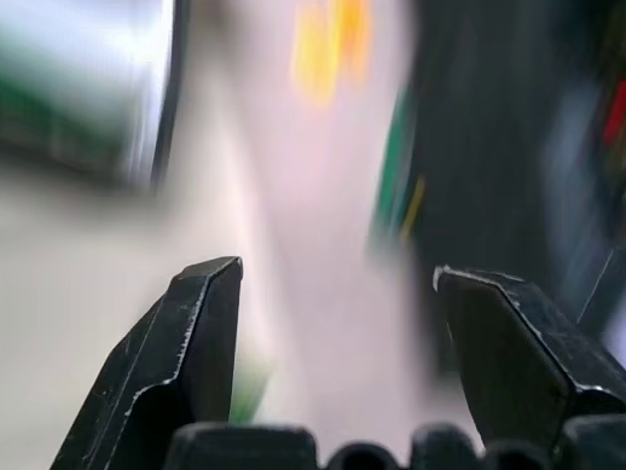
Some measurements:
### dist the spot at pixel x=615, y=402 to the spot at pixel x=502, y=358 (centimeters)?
It comes to 1.8 cm.

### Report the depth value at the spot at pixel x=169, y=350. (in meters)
Maybe 0.066 m.

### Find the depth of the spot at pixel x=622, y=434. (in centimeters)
Depth: 5.8 cm.

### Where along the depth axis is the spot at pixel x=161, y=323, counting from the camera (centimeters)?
Approximately 7.1 cm.

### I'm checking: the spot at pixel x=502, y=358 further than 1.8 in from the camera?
Yes.

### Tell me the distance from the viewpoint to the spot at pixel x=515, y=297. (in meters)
Its depth is about 0.079 m.

